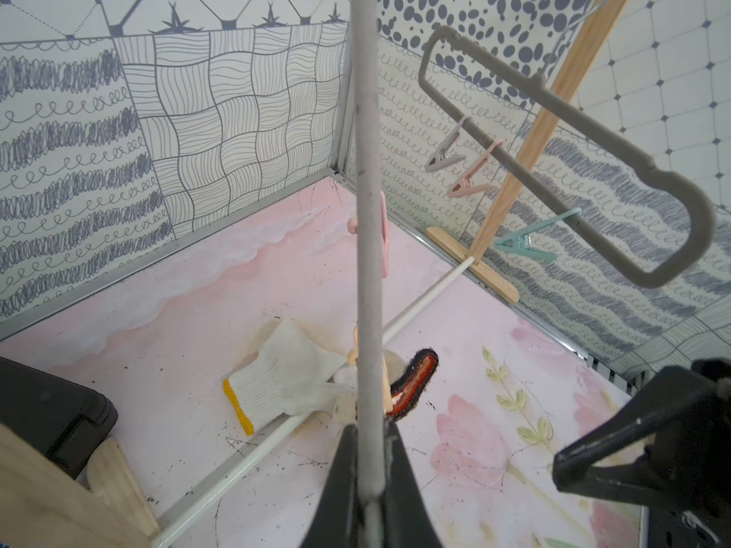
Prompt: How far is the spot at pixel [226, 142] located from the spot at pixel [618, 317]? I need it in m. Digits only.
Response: 0.716

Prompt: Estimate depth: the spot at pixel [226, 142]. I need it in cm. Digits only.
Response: 48.8

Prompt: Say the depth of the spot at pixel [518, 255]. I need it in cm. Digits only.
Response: 59.3

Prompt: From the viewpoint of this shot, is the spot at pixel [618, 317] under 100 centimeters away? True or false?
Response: True.

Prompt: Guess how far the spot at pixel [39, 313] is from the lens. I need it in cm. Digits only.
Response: 40.0

